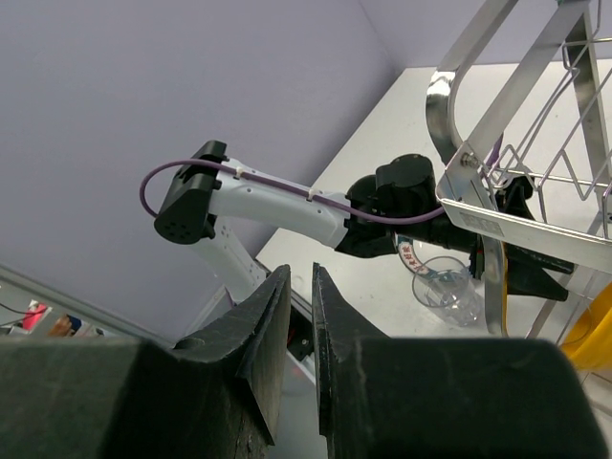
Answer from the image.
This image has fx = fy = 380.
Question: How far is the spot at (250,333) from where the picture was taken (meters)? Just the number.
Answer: 0.08

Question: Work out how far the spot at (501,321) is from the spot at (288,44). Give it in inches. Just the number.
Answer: 32

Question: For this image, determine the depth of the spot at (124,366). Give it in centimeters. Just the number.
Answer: 4

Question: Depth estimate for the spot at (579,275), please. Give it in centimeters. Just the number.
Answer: 52

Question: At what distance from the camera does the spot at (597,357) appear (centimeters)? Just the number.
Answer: 35

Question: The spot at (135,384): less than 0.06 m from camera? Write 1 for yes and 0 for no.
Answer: 1

